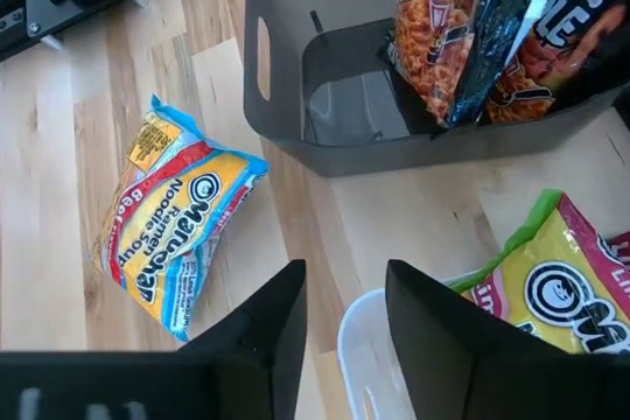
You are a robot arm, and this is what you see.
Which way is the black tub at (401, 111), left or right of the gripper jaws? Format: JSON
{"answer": "right"}
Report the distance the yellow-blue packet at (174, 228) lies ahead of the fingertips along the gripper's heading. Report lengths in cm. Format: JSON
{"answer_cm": 13}
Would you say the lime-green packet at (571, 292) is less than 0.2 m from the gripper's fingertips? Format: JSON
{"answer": true}
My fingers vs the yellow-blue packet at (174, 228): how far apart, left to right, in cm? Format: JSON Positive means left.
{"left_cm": 10}
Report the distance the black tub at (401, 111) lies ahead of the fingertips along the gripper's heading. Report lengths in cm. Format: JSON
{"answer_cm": 18}
